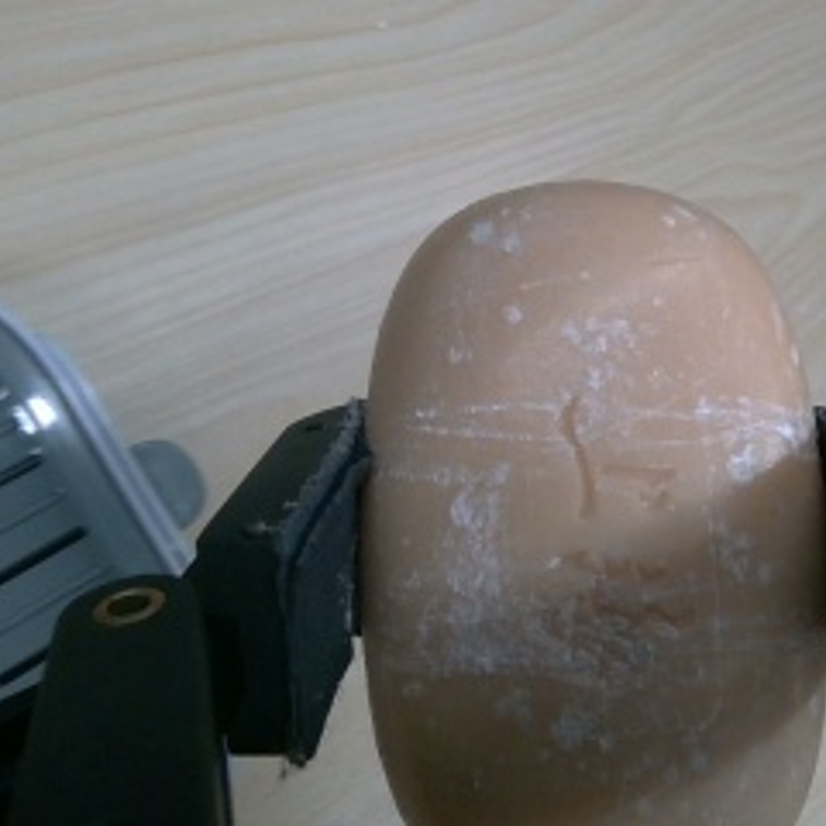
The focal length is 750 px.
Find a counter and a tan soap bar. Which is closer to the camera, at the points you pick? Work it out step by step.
Counter: pixel (221, 156), depth: about 22.6 cm
Tan soap bar: pixel (593, 500), depth: about 7.3 cm
Depths: 7.3 < 22.6
Closer: tan soap bar
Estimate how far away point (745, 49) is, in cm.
36.4
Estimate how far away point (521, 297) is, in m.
0.08
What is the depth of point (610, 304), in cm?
7.8
